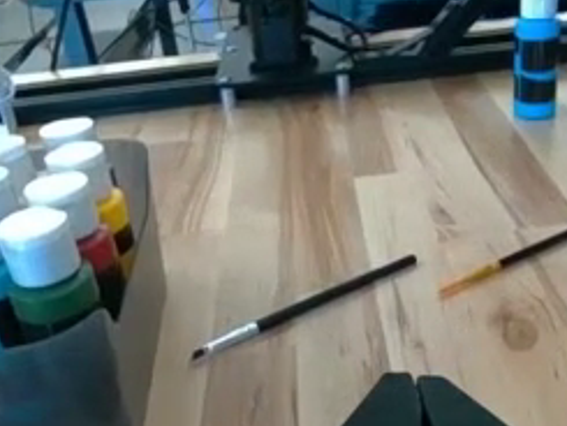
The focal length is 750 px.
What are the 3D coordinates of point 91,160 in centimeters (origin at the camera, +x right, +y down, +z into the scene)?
(-8.6, -2.3, 35.2)

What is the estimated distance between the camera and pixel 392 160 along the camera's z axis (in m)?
0.567

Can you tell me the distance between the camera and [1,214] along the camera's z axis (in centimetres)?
33.2

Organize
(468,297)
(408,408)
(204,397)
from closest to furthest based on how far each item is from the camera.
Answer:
(408,408) → (204,397) → (468,297)

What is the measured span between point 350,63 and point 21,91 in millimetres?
338

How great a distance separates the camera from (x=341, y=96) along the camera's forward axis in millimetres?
715

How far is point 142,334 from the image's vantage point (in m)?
0.350

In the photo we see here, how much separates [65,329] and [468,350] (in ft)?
0.599

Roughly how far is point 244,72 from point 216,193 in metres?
0.216

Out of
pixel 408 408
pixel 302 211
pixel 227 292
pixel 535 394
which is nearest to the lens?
pixel 408 408

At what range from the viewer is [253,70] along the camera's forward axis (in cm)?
73.8

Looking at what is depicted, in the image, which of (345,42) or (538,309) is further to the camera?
(345,42)

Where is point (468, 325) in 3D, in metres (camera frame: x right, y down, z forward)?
(0.094, 0.057, 0.369)

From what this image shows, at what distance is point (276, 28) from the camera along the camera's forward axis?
716mm

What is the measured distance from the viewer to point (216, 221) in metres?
0.512

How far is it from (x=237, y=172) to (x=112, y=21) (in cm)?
194.0

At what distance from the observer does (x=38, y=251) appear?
290mm

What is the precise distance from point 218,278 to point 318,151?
0.621 ft

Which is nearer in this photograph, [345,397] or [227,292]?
[345,397]

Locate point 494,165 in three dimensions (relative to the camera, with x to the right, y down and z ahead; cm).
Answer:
(15.2, -3.4, 53.5)

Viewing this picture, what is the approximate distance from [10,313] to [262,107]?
437 mm

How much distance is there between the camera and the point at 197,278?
44.8 centimetres

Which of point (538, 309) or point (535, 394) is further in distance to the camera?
point (538, 309)
